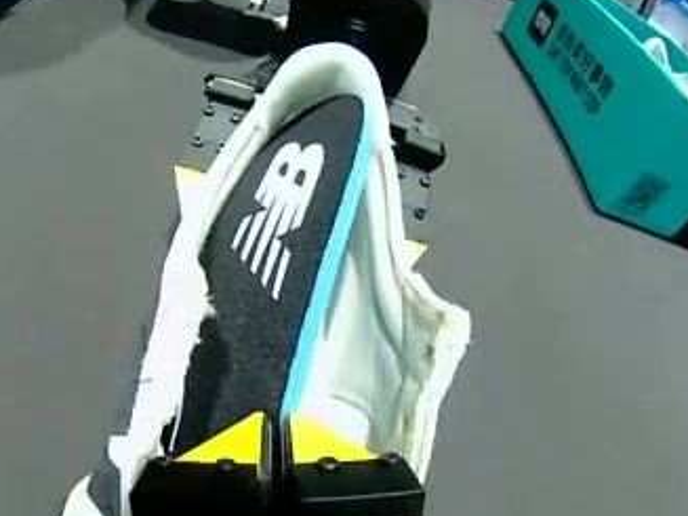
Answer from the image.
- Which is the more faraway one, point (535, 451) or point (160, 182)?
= point (160, 182)
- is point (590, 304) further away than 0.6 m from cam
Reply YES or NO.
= NO
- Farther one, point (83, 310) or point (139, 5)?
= point (139, 5)
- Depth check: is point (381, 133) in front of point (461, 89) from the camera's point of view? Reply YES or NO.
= YES
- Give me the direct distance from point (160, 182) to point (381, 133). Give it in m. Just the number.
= 0.157
